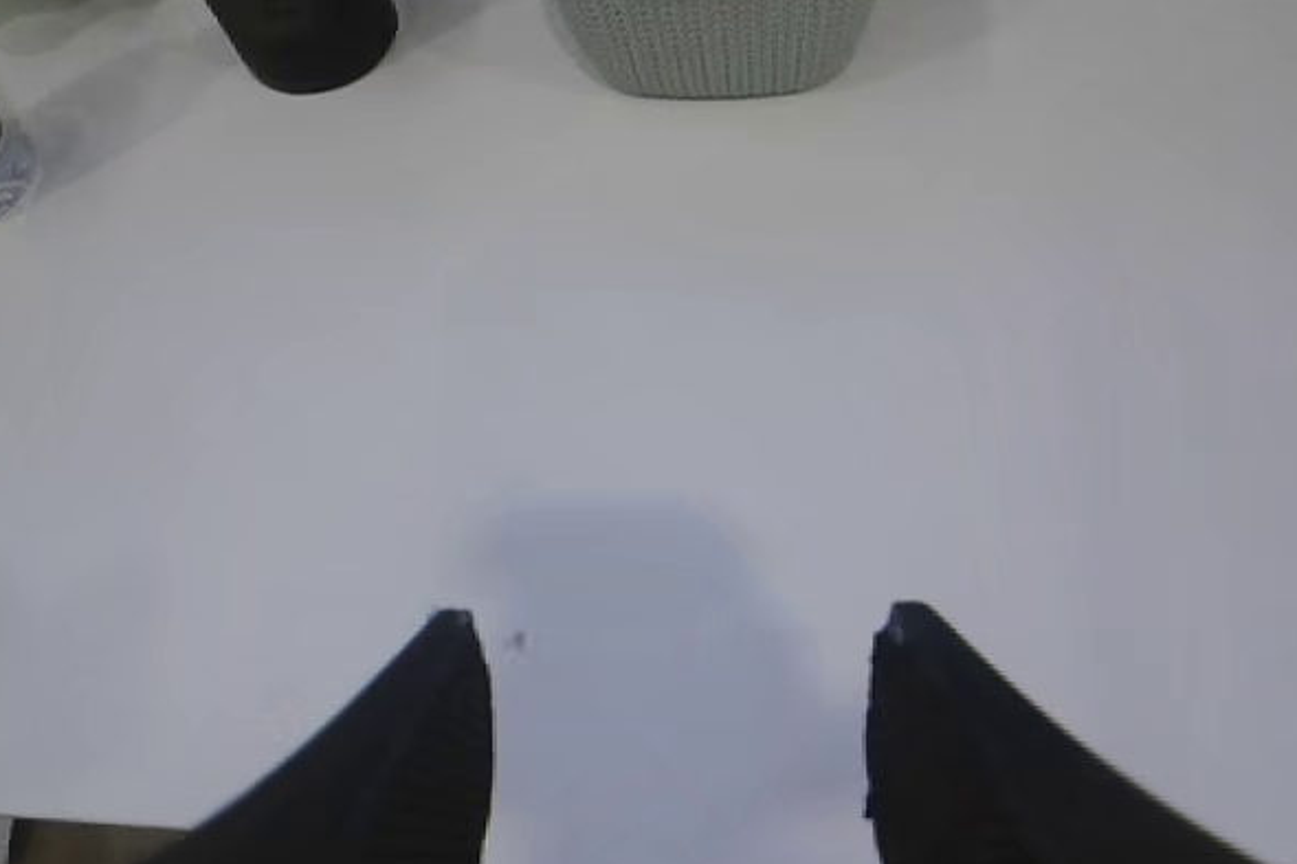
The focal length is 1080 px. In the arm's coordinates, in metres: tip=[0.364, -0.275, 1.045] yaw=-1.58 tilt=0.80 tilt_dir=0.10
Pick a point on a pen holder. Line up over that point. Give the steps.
Pen holder: at (284, 1)
Spot straight below the gripper: (743, 764)
Offset right in the picture ≈ -0.192 m
Offset up in the picture ≈ 0.323 m
Picture right, in the arm's axes = (cos(yaw), sin(yaw)) = (cos(-1.58), sin(-1.58)) = (-0.009, -1.000)
Picture up, in the arm's axes = (-sin(yaw), cos(yaw)) = (1.000, -0.009)
Move = offset right × picture right + offset up × picture up = -0.192 × (-0.009, -1.000) + 0.323 × (1.000, -0.009) = (0.325, 0.189) m
Goal = tip + move = (0.364, -0.275) + (0.325, 0.189) = (0.689, -0.086) m
Length of the move = √(0.325² + 0.189²) = 0.376 m
Already lined up (within 0.02 m)? 0.376 ≥ 0.02, so no
